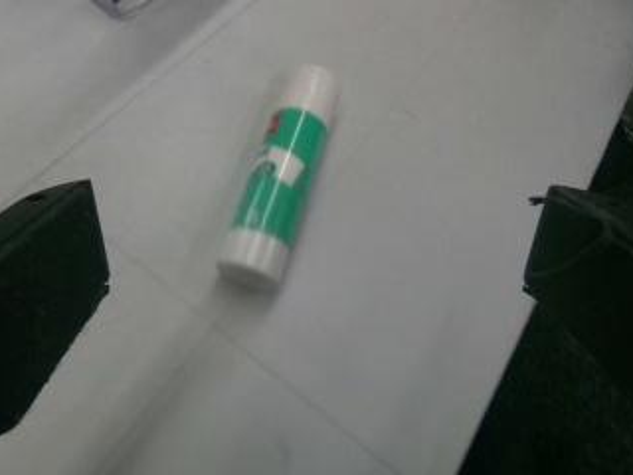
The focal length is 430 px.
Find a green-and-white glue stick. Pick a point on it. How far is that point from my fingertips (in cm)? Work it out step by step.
Where the fingertips would meet: at (305, 219), depth ≈ 10.8 cm
Green-and-white glue stick: at (254, 260), depth ≈ 15.1 cm
Ahead = object depth − fingertip depth = 15.1 − 10.8 = 4.3 cm
Right of the fingertips ≈ -1.6 cm
Down from the fingertips ≈ 1.2 cm
Straight-line distance = √(ahead² + right² + down²) = √(4.3² + (-1.6)² + 1.2²) = 4.7 cm
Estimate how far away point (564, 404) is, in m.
0.19
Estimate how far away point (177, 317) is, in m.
0.16
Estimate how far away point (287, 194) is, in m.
0.16
